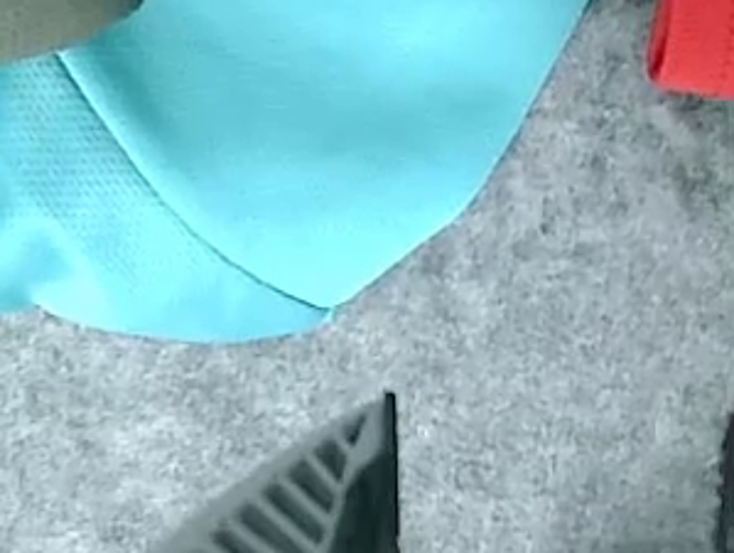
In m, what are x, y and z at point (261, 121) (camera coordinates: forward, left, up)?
(0.185, 0.017, 0.026)

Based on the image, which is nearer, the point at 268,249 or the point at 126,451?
the point at 268,249

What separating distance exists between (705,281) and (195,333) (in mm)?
94

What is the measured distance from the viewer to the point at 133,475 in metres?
0.230

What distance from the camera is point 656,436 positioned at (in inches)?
8.54

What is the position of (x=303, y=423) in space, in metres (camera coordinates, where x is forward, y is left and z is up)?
(0.223, 0.012, -0.029)

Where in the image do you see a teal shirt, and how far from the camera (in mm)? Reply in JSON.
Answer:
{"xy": [209, 67], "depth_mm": 186}

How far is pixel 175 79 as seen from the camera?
0.185 m

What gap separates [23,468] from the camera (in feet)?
0.760

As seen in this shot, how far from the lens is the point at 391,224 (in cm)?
18.9

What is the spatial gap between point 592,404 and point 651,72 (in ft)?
0.221

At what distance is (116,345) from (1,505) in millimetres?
44

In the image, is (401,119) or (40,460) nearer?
(401,119)

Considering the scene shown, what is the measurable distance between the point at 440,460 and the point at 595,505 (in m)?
0.033

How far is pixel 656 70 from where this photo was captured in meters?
0.185

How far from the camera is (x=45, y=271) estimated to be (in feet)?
0.627

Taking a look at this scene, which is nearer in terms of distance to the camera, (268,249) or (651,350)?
(268,249)

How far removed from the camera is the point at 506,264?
20.7cm
